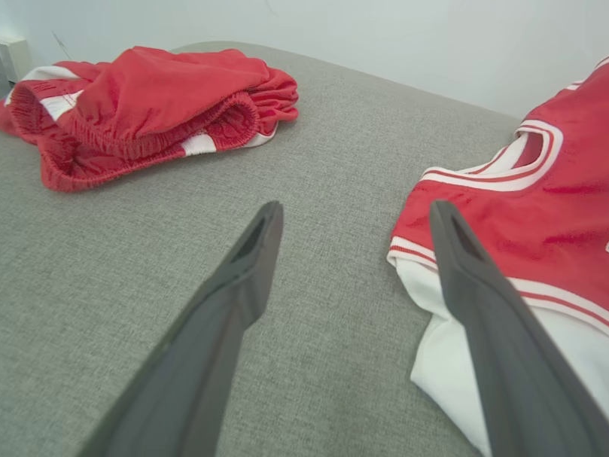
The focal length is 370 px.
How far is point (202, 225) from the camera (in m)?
0.219
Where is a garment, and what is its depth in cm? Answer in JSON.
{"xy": [129, 113], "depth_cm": 20.6}
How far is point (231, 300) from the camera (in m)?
0.078
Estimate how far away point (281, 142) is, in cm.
29.3
